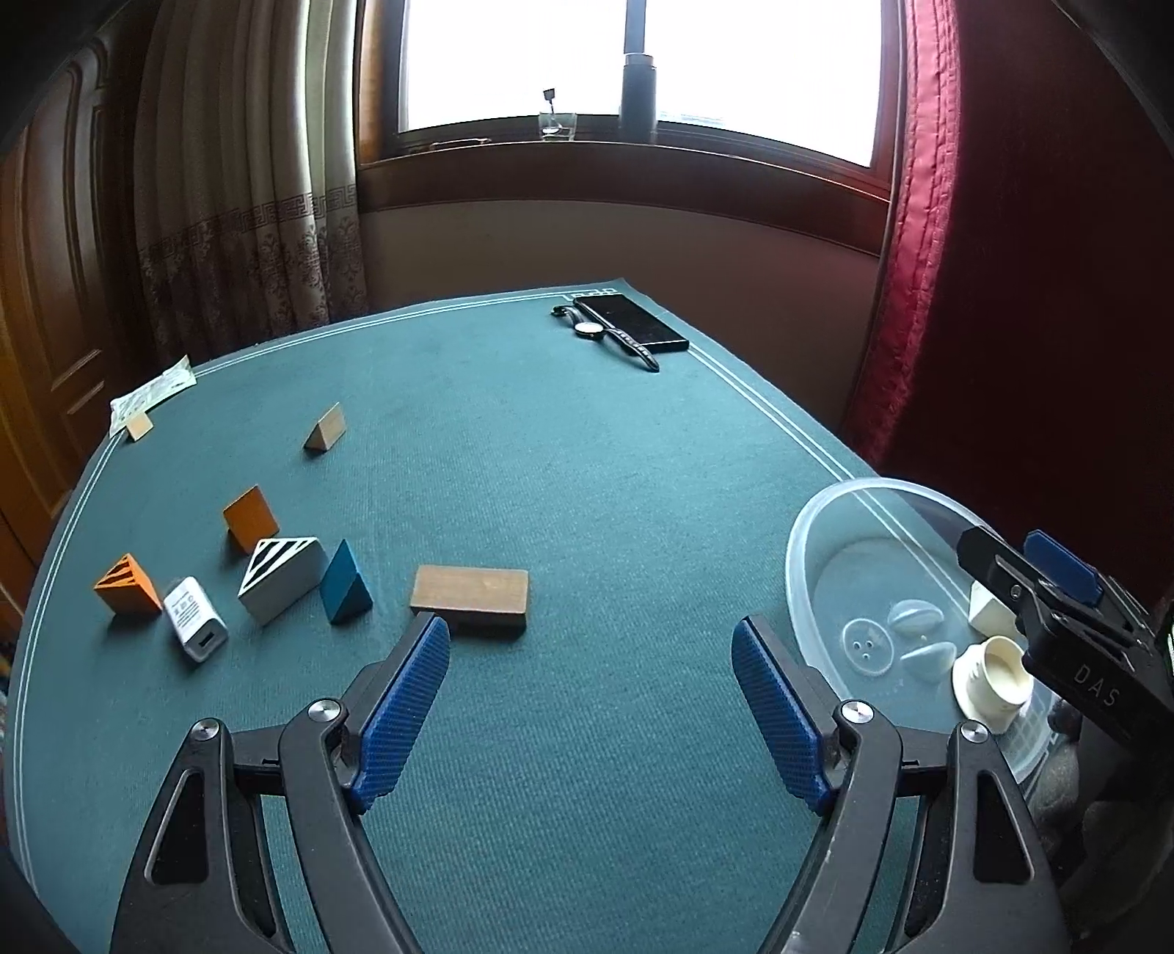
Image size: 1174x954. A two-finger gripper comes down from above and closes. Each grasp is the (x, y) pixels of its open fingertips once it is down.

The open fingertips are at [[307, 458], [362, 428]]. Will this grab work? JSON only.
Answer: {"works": false, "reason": "slips"}

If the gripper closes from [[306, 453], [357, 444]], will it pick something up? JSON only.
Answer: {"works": false, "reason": "slips"}

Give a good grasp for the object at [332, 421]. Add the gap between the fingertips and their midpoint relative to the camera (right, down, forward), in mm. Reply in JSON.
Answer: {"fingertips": [[317, 461], [346, 409]], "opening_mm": 70, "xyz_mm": [-204, -50, 316]}

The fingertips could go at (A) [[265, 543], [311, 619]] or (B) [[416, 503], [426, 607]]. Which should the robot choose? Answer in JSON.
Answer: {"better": "A", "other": "misses"}

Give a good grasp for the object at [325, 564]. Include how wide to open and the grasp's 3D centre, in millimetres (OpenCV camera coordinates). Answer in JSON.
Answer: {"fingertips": [[245, 626], [379, 575]], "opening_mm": 88, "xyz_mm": [-151, 57, 207]}

